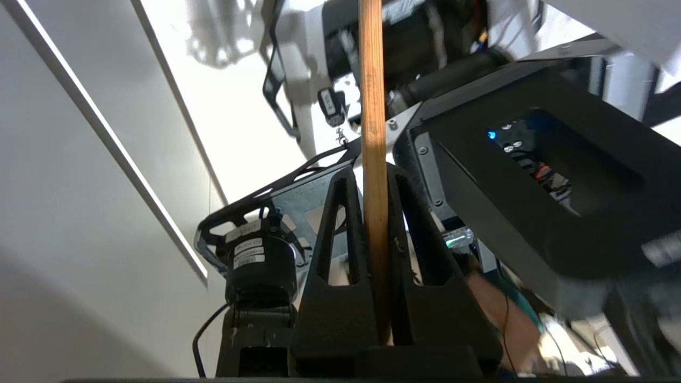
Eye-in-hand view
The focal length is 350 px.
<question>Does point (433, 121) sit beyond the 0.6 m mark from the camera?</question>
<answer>No.</answer>
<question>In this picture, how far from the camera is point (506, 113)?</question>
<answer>About 0.356 m.</answer>
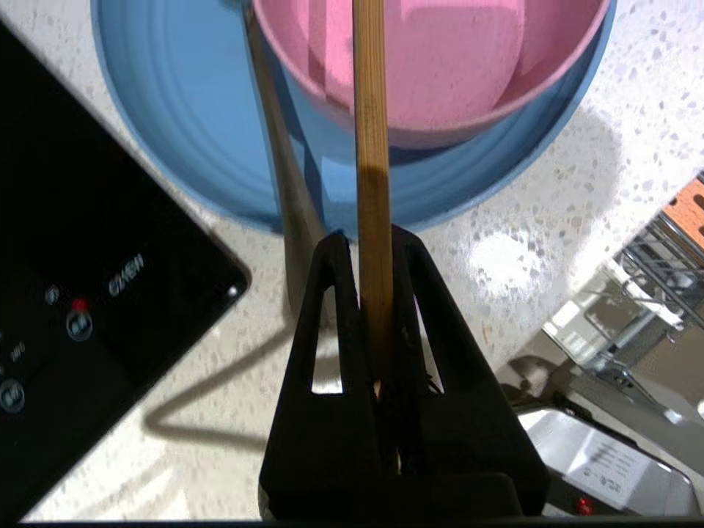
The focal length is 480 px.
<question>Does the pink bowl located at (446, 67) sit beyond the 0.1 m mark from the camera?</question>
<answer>Yes.</answer>
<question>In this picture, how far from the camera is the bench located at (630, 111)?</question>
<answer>About 0.203 m.</answer>
